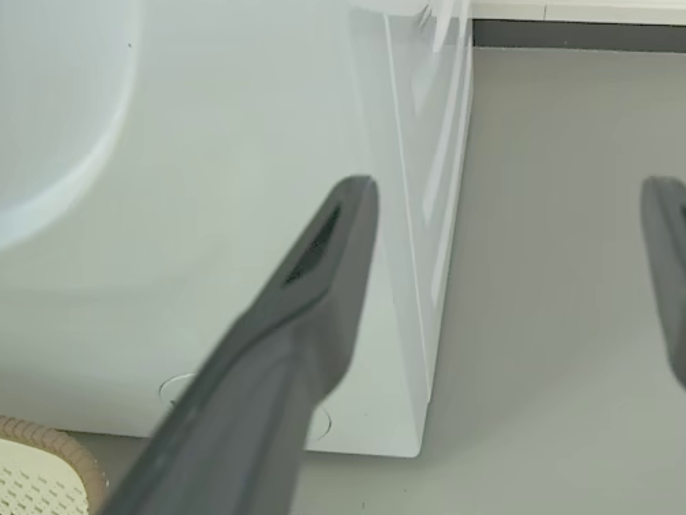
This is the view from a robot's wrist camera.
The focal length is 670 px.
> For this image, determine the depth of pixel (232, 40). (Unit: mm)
258 mm.
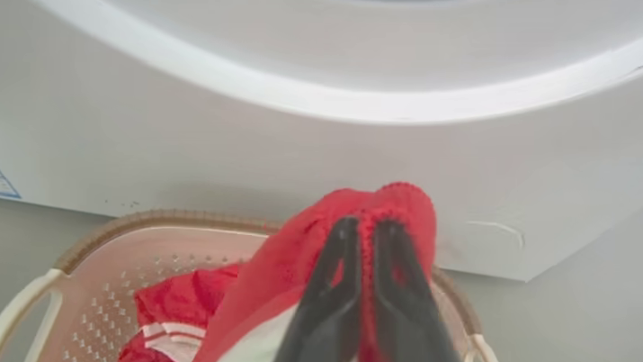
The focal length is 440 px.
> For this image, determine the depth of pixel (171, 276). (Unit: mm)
376 mm.
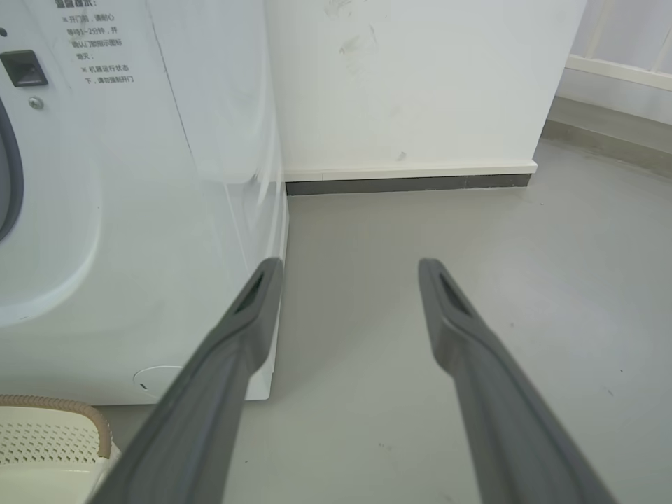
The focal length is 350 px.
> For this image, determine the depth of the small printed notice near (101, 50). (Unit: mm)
202 mm.
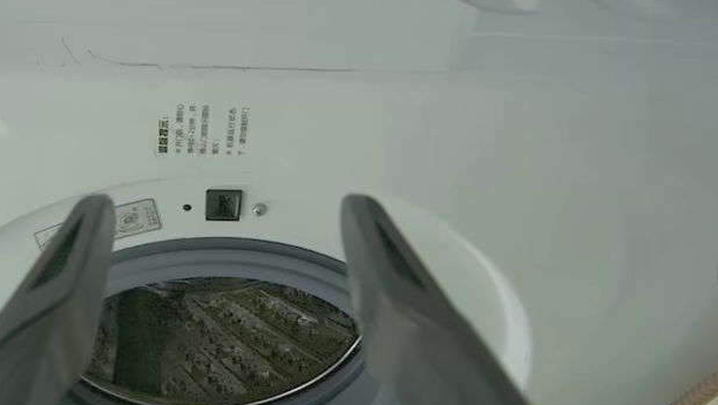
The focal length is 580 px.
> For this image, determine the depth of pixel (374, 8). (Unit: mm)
372 mm.
